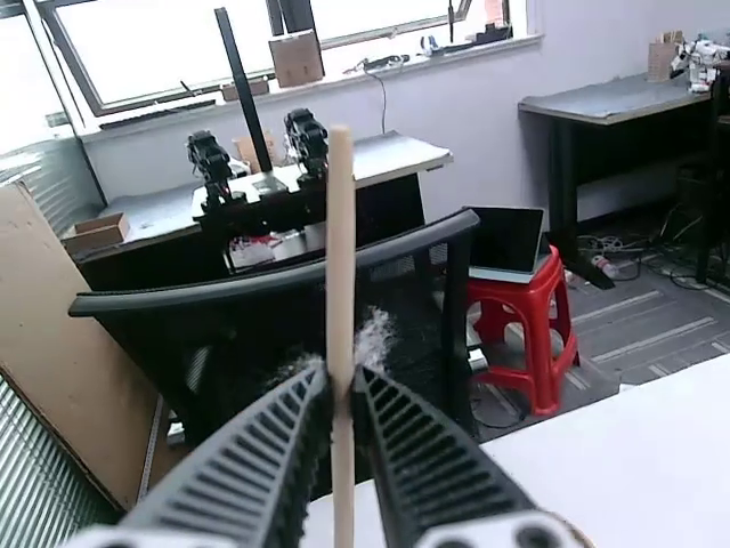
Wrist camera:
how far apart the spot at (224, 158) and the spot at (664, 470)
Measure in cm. 100.4
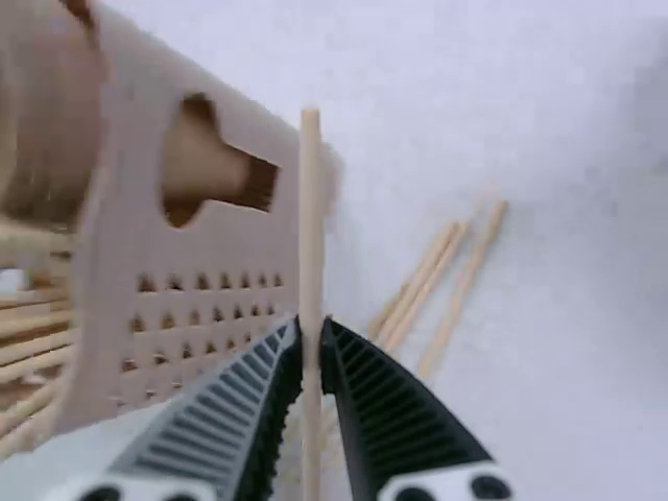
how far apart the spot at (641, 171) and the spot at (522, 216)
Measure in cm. 5.4
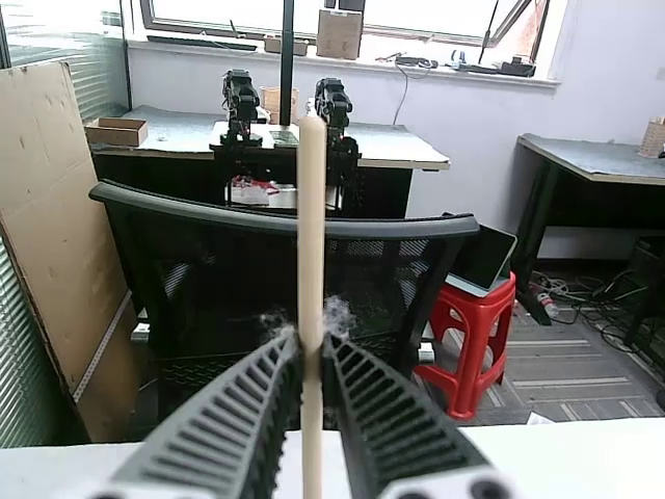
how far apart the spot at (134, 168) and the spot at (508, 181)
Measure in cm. 172.5
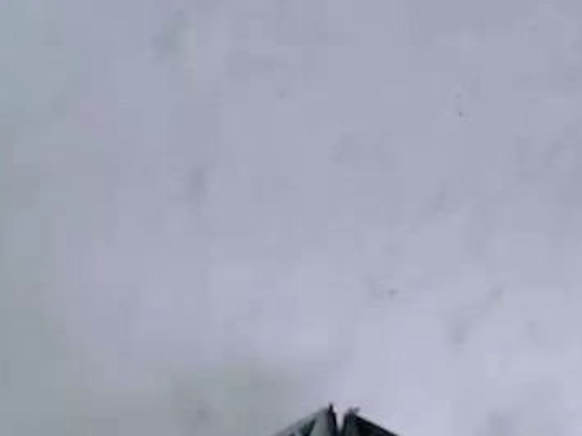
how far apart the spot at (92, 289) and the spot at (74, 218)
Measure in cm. 1.6
